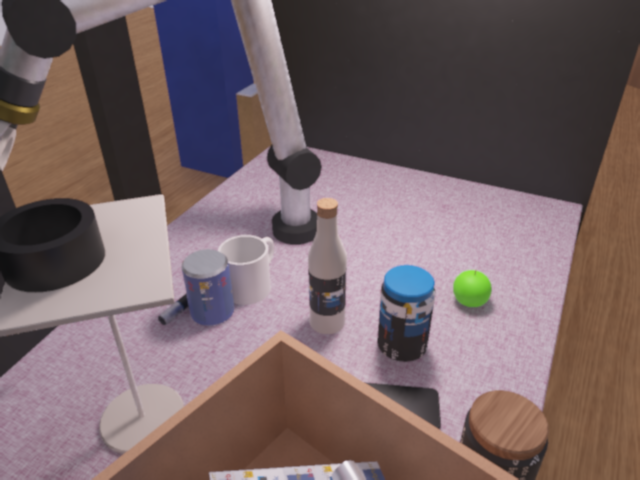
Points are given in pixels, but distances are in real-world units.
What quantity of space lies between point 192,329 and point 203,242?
24.9 cm

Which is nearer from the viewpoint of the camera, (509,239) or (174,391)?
(174,391)

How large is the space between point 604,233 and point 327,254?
195.2cm

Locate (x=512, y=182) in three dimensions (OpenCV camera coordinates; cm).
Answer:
(44.2, -13.2, 125.1)

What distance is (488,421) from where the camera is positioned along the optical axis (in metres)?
0.574

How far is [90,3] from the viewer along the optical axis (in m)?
0.687

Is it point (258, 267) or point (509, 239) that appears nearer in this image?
point (258, 267)

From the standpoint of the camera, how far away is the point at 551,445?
1502 mm

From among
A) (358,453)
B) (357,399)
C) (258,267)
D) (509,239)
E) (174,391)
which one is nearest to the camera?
(357,399)

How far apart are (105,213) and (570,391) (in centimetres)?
150.7

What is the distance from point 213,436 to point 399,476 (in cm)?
21.2

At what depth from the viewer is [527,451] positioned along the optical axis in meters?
0.545

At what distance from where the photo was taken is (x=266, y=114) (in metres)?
0.948

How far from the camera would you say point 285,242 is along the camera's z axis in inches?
42.85

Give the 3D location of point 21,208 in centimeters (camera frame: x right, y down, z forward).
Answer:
(-31.4, -3.3, 57.3)

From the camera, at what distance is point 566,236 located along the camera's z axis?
110.8cm

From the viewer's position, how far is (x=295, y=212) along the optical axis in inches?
42.03
